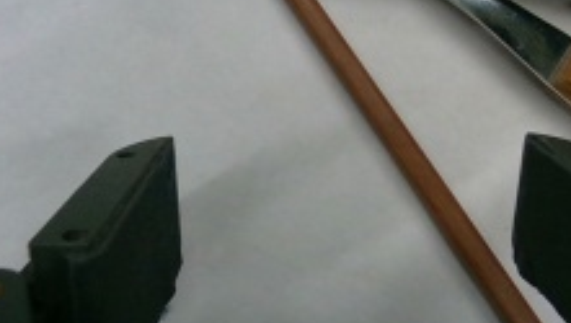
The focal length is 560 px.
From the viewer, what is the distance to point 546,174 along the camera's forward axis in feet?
0.289

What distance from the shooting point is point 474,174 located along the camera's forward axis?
13.1 centimetres

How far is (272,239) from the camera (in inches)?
4.98

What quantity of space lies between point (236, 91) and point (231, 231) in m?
0.032

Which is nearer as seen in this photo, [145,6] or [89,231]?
[89,231]

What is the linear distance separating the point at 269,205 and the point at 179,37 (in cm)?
4.4

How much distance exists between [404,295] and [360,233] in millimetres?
17

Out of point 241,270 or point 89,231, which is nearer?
point 89,231

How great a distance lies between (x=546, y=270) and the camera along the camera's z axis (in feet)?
0.296

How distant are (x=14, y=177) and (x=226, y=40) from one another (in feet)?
0.182

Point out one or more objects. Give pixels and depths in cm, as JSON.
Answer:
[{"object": "loose chopstick", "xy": [404, 145], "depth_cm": 13.0}]

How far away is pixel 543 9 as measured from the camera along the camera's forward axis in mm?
136

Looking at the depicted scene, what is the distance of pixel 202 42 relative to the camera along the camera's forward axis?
0.130 m

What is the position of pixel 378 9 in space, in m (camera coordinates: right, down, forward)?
(0.023, -0.037, 0.134)

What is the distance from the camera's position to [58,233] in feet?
0.222

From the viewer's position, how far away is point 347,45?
0.132 m

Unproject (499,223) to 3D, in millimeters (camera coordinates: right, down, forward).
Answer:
(50, 14, 130)
